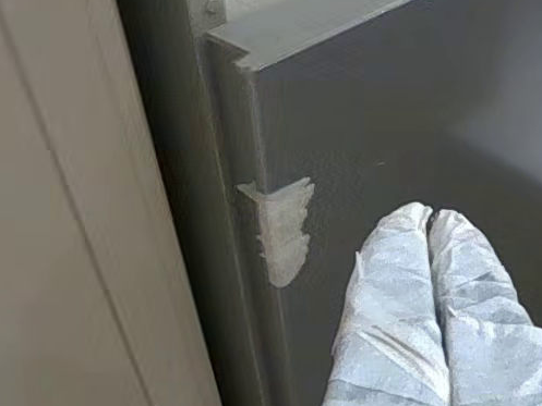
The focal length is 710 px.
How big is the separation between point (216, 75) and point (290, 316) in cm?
21.0

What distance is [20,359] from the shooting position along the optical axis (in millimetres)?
553

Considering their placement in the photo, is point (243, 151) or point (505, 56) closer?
point (243, 151)

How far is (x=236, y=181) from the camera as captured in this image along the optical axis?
0.534 metres

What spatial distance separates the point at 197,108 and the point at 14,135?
120 mm

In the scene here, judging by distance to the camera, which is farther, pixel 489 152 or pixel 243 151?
pixel 489 152

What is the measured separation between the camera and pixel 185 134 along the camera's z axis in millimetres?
542

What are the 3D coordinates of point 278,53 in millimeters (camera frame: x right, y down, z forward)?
(6, -91, 449)

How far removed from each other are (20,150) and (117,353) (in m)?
0.218

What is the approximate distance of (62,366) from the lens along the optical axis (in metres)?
0.585

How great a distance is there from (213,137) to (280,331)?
0.182 meters

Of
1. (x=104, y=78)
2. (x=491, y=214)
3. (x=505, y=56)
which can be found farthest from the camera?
(x=491, y=214)

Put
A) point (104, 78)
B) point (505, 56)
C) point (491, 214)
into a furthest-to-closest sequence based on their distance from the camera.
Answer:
point (491, 214) > point (505, 56) > point (104, 78)

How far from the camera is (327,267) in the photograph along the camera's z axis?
58.5 centimetres

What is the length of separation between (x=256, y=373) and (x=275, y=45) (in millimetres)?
354

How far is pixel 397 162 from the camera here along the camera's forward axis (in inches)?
22.64

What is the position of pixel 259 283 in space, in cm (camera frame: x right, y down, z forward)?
(-0.9, 6.6, 59.0)

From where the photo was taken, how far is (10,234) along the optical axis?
0.496 m

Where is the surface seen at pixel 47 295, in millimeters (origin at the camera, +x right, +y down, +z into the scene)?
(-162, 68, 540)

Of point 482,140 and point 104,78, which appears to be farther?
point 482,140

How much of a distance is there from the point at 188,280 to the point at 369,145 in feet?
0.676

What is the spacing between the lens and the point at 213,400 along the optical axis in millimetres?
749

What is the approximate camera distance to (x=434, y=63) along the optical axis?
545 millimetres
